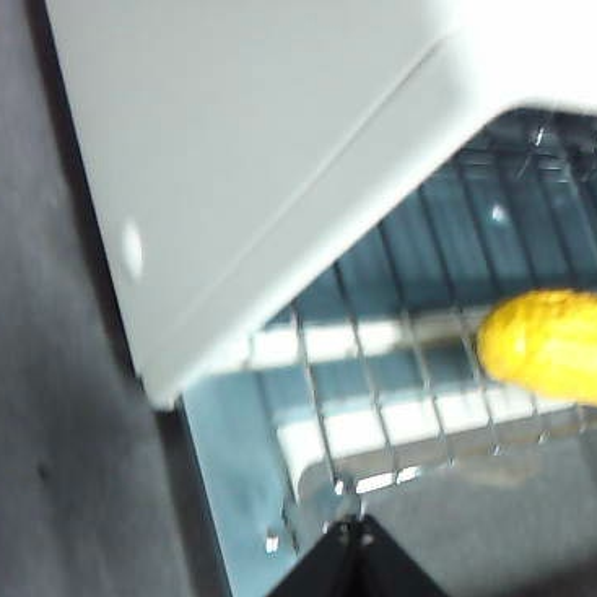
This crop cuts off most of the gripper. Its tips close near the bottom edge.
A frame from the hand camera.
[request] Relative to my gripper, is the cream-white boxy toaster oven seen at (262, 147) on the left or the right?
[A] right [B] left
[reply] [B]
[request] up or down, end-effector frame, gripper line to the cream-white boxy toaster oven seen at (262, 147), how far
[A] down 6 centimetres [B] up 6 centimetres
[reply] [B]
[request] What's the approach distance from the fingertips to the cream-white boxy toaster oven seen at (262, 147)?
[A] 6 centimetres [B] 9 centimetres
[reply] [A]
